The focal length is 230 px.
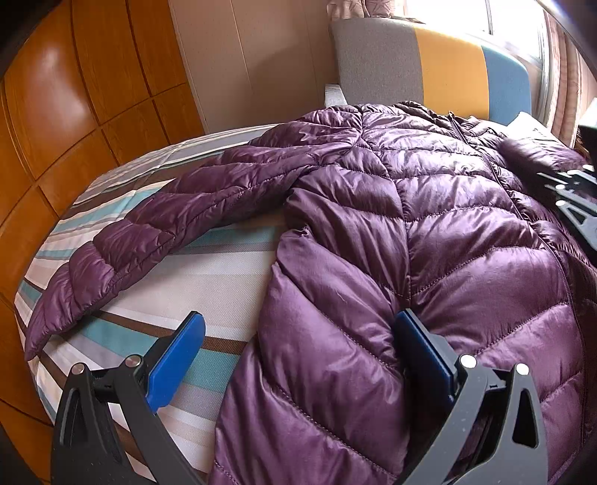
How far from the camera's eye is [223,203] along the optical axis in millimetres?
169

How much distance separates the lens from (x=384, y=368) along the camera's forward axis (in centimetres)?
8.0

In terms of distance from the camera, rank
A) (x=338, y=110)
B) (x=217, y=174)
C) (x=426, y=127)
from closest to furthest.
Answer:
(x=217, y=174) → (x=426, y=127) → (x=338, y=110)

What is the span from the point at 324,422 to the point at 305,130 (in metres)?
0.269

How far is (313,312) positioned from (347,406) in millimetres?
44

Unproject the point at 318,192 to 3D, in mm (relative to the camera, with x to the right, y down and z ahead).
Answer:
(15, -40, 159)

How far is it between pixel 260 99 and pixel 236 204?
1334 millimetres

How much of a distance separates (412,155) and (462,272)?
5.46 inches

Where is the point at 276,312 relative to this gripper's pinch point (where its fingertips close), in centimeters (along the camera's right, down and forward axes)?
(-0.9, -0.7, -3.0)

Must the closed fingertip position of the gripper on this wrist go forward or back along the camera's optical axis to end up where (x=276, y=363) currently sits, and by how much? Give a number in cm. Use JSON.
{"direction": "back", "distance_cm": 4.6}

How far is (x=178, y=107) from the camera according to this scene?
3.568 ft

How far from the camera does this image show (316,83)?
103.7cm

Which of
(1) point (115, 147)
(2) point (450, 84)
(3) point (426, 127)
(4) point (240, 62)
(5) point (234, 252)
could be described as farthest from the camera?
(4) point (240, 62)

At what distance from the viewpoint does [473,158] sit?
191mm

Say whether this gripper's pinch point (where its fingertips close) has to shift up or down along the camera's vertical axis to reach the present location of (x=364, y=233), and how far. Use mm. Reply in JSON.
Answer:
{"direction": "up", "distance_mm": 44}

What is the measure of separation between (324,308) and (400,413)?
5.8cm

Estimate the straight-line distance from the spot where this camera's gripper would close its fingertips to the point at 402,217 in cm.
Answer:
8.6

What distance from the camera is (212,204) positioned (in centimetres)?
16.9

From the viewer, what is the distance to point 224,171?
209 mm

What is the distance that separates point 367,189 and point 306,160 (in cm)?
6.5

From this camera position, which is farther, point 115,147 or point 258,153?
point 115,147

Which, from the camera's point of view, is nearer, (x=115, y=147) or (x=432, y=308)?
(x=432, y=308)

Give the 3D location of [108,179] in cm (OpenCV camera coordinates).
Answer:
(-52.2, -19.4, 45.4)

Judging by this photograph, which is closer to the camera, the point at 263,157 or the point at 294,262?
the point at 294,262

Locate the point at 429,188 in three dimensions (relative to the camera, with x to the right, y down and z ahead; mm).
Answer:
(100, -46, 148)

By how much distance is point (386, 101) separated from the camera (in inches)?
30.48

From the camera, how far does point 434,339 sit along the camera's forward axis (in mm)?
74
